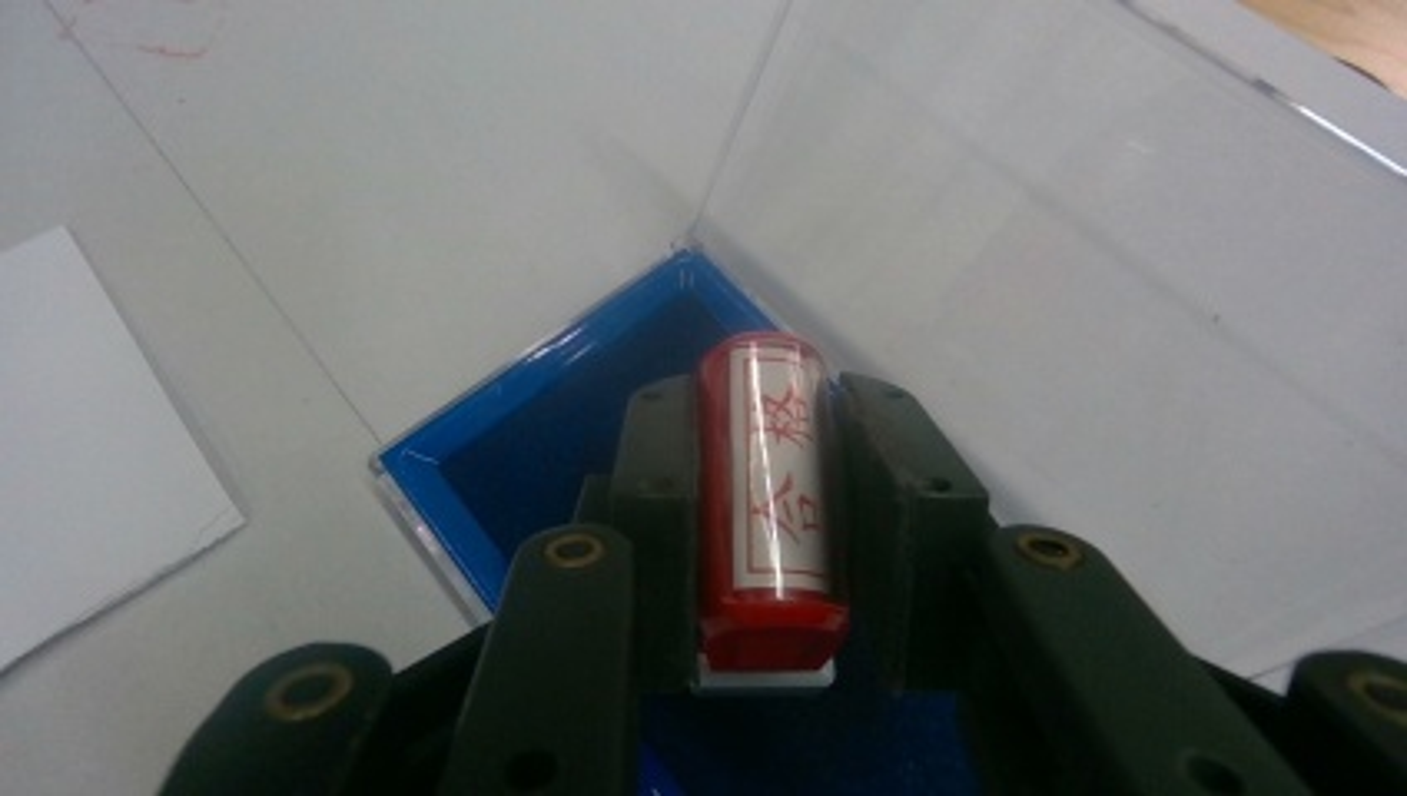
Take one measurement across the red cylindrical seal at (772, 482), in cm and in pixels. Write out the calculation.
Actual size ~ 4.6 cm
Endpoints: (771, 333), (775, 668)
Apparent size = sqrt((775 - 771)**2 + (668 - 333)**2) = 335 px
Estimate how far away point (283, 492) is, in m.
0.156
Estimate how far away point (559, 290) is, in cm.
18.1
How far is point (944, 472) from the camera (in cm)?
7.7
